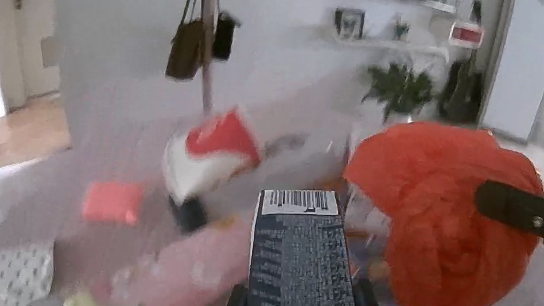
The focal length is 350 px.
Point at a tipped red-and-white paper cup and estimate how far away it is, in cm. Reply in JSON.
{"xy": [212, 161], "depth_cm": 24.9}
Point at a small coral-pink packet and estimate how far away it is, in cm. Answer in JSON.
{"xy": [113, 201], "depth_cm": 27.8}
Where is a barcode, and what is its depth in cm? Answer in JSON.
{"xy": [300, 203], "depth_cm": 15.8}
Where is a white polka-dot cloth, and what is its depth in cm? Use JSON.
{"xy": [12, 274], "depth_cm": 20.1}
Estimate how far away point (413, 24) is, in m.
2.022
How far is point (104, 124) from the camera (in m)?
1.558
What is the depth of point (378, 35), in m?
1.958
